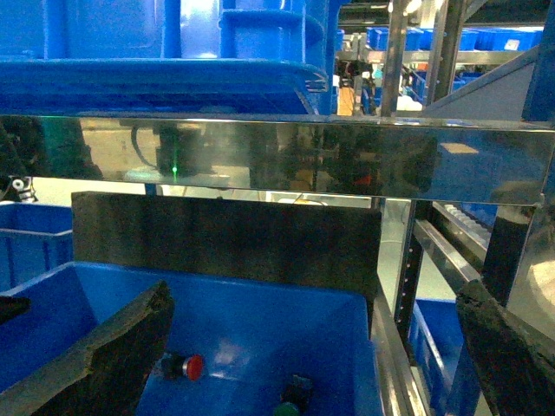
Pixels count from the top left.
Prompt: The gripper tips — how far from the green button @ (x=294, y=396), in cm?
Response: Approx. 44.3 cm

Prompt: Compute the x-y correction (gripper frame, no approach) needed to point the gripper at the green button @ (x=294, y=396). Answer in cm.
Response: Right 0.1 cm; down 38.9 cm

